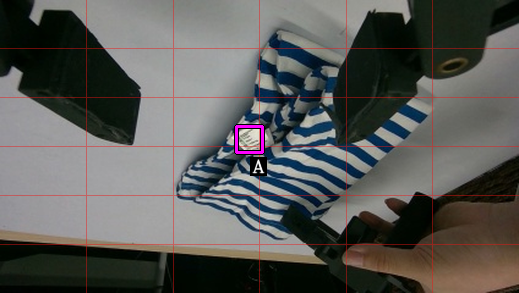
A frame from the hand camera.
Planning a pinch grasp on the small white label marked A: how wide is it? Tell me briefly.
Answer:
Somewhere near 2.7 cm.
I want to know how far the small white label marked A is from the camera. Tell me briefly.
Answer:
The camera is 20.0 cm from the small white label marked A.
